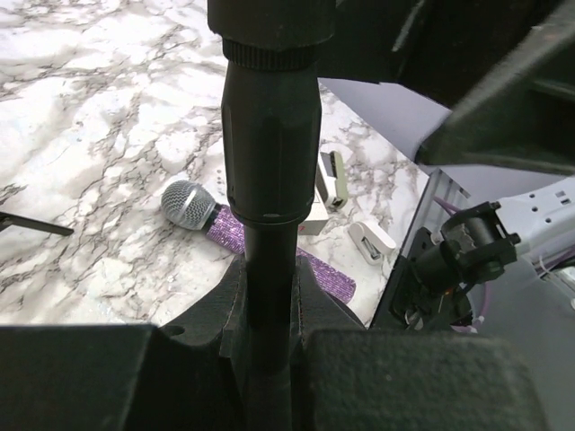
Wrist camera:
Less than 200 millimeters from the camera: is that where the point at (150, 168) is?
No
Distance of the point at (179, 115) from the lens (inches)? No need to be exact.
19 inches
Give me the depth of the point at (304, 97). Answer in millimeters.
77 millimeters
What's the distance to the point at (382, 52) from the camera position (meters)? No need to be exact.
0.15 meters
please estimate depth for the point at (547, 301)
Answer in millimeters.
679 millimeters
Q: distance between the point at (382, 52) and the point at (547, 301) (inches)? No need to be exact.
29 inches
